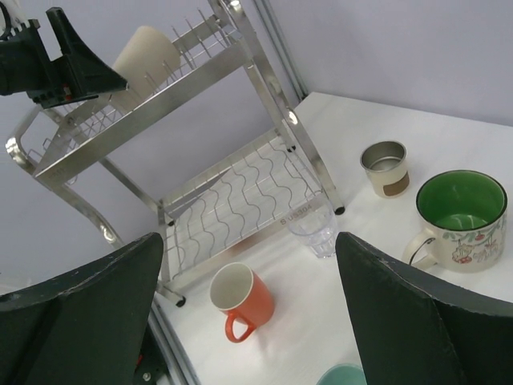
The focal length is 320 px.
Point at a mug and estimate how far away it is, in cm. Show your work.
Position in the image: (462, 204)
Endpoints: (451, 269), (461, 170)
Size in the image = sqrt((461 - 451)^2 + (269 - 170)^2) = 100 px
Physical size: about 14.2 cm
Distance = focal length * physical size / size in the image = 320 * 14.2 / 100 = 45.4 cm
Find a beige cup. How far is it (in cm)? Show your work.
Position in the image: (383, 160)
Endpoints: (381, 142), (388, 196)
Size in the image = sqrt((388 - 381)^2 + (196 - 142)^2) = 54 px
Physical size: about 10.0 cm
Distance = focal length * physical size / size in the image = 320 * 10.0 / 54 = 59.3 cm
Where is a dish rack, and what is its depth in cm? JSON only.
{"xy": [239, 200], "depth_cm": 70.8}
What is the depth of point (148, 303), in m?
0.129
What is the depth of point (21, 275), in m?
0.754
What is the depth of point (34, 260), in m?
0.757
